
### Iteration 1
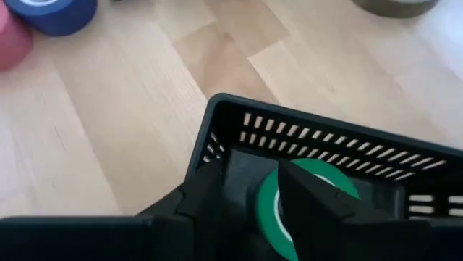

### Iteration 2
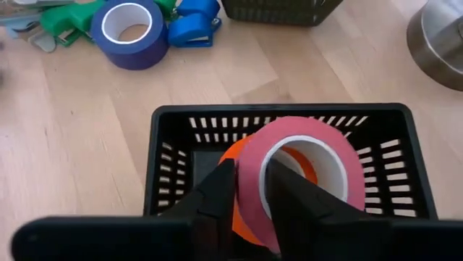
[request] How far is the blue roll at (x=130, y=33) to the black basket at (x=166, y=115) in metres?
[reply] Approximately 0.128 m
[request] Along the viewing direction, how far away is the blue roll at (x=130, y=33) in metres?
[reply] Approximately 0.219 m
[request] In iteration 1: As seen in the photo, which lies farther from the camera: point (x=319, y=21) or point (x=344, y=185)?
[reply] Point (x=319, y=21)
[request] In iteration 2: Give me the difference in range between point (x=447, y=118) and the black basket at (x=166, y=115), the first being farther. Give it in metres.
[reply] Approximately 0.056 m
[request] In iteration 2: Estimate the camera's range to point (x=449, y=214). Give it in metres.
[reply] Approximately 0.173 m
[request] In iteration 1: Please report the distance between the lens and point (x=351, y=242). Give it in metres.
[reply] Approximately 0.053 m
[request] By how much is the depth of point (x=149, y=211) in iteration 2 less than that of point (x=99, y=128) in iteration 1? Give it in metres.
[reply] 0.055 m
